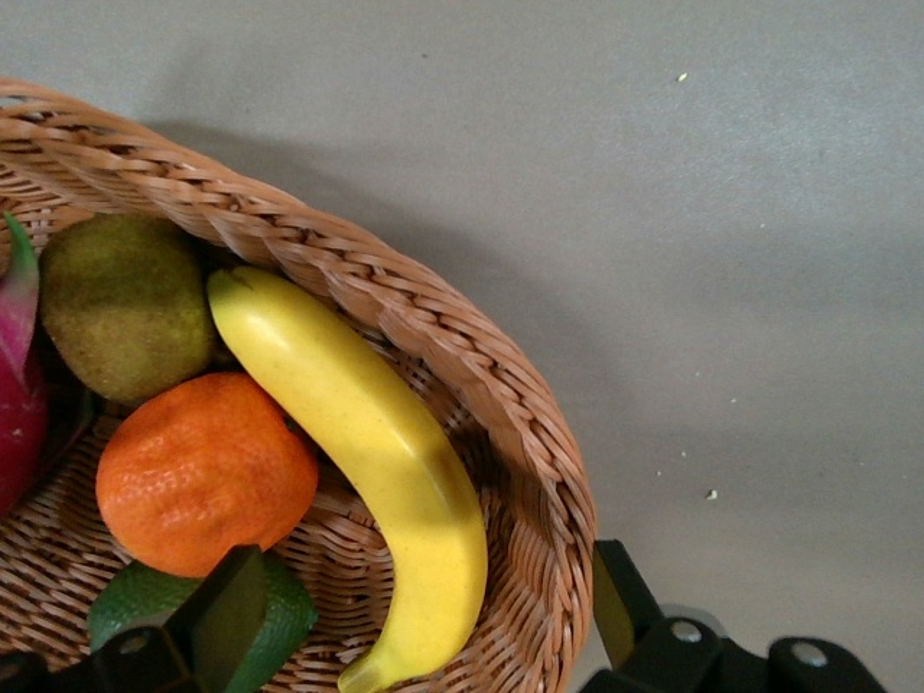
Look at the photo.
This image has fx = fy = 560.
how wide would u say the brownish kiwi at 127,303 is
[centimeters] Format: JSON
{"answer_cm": 5.5}
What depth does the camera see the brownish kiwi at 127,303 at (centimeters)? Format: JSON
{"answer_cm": 18.8}
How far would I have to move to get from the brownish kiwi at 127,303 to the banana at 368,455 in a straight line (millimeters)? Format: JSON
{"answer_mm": 97}
